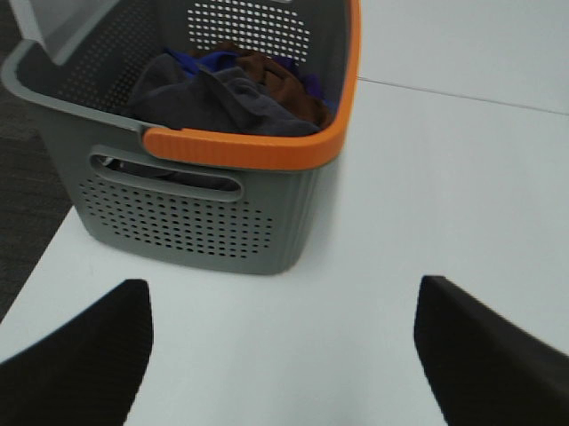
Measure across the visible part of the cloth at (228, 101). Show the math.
True size ≈ 17.5 cm
Edges: (135, 85), (290, 113)
Size in the image = √((290 - 135)² + (113 - 85)²) = 158 px
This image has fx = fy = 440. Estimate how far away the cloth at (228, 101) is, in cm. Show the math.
Distance = focal length · true size / size in the image = 440 · 17.5 / 158 = 48.7 cm
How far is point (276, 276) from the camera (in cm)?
45.6
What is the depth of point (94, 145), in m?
0.328
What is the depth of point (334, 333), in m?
0.421
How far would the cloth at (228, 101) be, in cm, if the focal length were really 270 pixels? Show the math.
Distance = focal length · true size / size in the image = 270 · 17.5 / 158 = 29.9 cm
